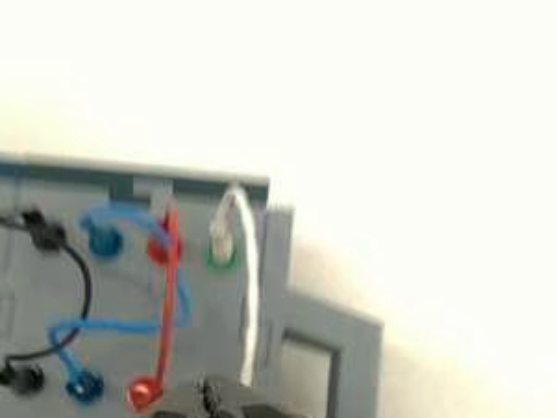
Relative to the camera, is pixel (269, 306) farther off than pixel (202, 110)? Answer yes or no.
No
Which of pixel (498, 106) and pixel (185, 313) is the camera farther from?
Pixel (498, 106)
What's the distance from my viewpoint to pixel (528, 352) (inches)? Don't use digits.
Fifteen inches
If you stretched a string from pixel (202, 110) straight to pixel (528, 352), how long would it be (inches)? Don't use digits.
Eight inches
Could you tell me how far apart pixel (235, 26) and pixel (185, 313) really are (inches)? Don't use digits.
Seven inches
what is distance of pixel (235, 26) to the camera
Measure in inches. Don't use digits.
Sixteen inches
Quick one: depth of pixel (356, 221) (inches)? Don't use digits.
Sixteen inches
